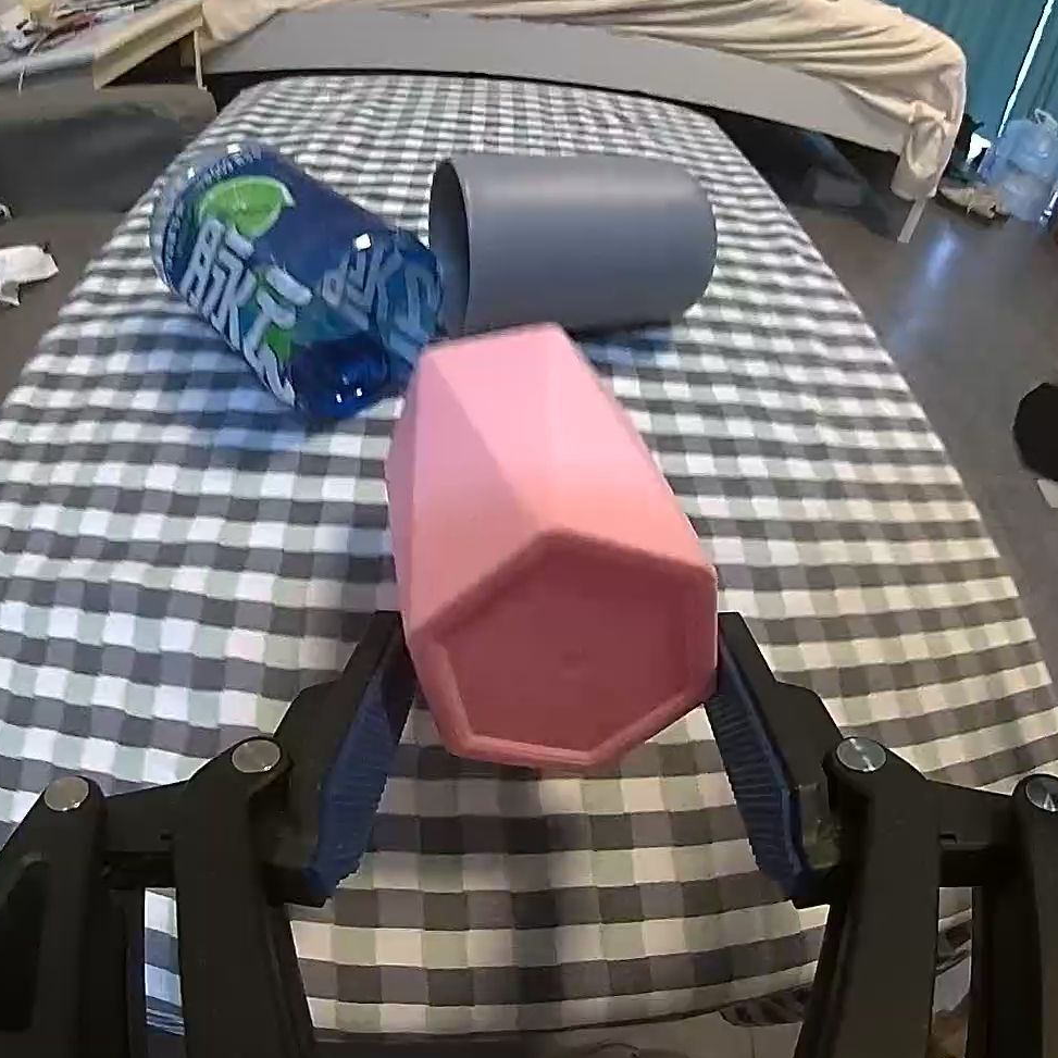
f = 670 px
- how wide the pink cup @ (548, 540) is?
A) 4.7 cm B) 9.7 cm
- A
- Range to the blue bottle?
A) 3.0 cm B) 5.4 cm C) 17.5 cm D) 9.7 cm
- C
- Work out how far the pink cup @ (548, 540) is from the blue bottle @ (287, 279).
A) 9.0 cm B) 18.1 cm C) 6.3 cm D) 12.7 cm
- D
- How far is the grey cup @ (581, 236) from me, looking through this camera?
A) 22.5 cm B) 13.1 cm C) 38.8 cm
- A
